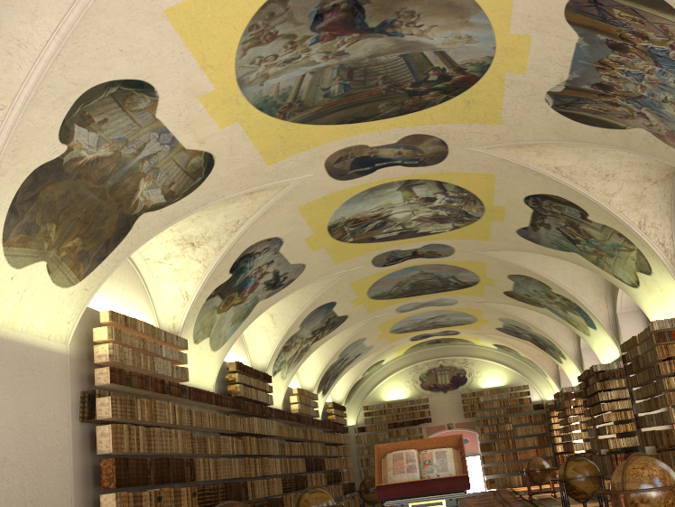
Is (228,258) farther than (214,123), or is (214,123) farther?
(228,258)

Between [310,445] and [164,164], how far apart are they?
62.1ft

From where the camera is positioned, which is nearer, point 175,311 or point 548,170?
point 548,170

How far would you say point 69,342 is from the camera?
519 inches

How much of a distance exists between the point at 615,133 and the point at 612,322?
39.9ft

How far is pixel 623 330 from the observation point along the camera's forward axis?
23.6 m

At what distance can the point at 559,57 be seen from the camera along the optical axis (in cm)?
1144

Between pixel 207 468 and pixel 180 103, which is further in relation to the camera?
pixel 207 468

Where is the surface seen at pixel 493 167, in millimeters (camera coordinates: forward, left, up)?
(16232, -3150, 1733)

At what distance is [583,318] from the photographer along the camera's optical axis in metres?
25.2

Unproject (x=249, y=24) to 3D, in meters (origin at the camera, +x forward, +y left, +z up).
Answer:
(10.46, 1.15, 2.98)

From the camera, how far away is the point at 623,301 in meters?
23.5

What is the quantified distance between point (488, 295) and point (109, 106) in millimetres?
20314

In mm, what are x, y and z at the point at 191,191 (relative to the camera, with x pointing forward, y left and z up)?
(13978, 2547, 1087)

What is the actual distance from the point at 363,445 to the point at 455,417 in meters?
4.96

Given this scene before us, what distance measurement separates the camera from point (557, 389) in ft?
129

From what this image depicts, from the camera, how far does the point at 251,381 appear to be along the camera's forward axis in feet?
73.2

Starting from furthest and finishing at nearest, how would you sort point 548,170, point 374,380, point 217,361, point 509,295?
point 374,380
point 509,295
point 217,361
point 548,170

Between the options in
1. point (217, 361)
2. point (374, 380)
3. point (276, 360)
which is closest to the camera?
point (217, 361)

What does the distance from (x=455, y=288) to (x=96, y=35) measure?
2041 cm

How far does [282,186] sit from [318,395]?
19.6m

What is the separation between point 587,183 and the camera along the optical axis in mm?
15920

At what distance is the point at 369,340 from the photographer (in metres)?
34.3
